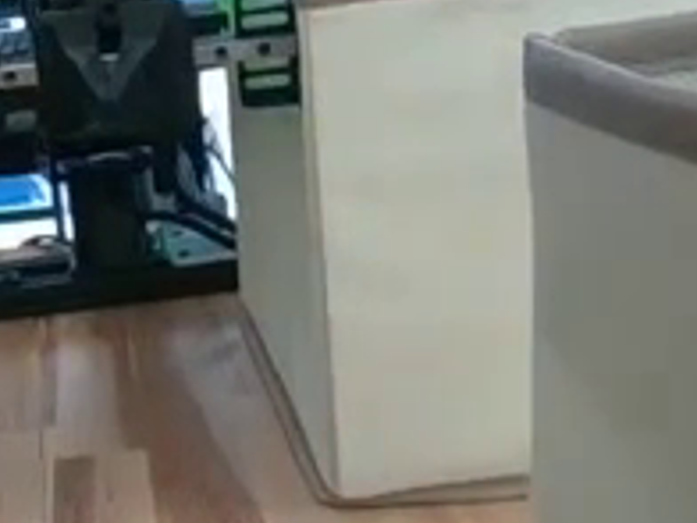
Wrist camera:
Query: Which is closest to the camera between point x=392, y=240 and point x=1, y=250?
A. point x=392, y=240
B. point x=1, y=250
Result: A.
Query: I'd like the distance from the camera to point x=176, y=478.
A. 0.51 meters
B. 0.73 meters
C. 0.35 meters
Result: A.
Query: which is nearer, point x=101, y=304 or point x=446, y=30
A. point x=101, y=304
B. point x=446, y=30
Result: B.
